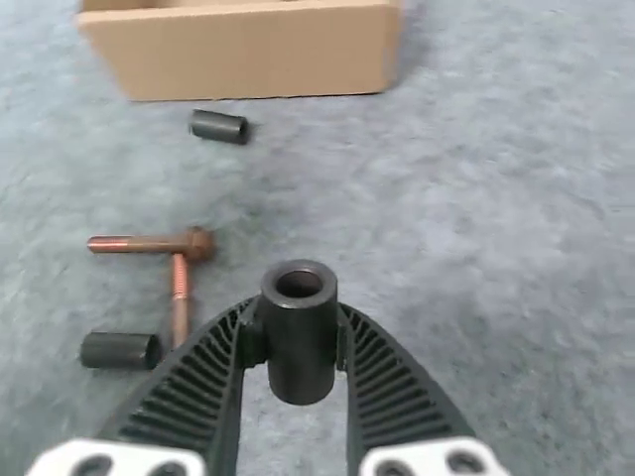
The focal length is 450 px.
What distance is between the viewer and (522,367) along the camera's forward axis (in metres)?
0.22

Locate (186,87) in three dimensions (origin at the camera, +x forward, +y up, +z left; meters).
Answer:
(0.307, 0.098, 0.086)

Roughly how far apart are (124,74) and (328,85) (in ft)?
0.44

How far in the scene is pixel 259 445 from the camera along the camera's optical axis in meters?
0.21

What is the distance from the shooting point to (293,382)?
4.76 inches

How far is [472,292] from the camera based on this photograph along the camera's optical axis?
23.9 cm

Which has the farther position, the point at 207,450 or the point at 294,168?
the point at 294,168

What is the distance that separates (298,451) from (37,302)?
16.7cm

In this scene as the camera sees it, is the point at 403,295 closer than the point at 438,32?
Yes

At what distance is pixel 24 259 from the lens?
0.879ft

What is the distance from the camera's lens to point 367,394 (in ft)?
0.31

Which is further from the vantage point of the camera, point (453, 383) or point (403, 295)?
point (403, 295)

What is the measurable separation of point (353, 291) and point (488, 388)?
8.0 cm

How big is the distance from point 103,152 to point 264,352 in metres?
0.24

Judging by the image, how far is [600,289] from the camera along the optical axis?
0.23m

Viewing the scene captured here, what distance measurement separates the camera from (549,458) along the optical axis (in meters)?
0.20

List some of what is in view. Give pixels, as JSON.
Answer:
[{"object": "black sleeve", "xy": [298, 297]}]

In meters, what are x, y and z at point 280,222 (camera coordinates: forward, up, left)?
(0.268, 0.006, 0.019)
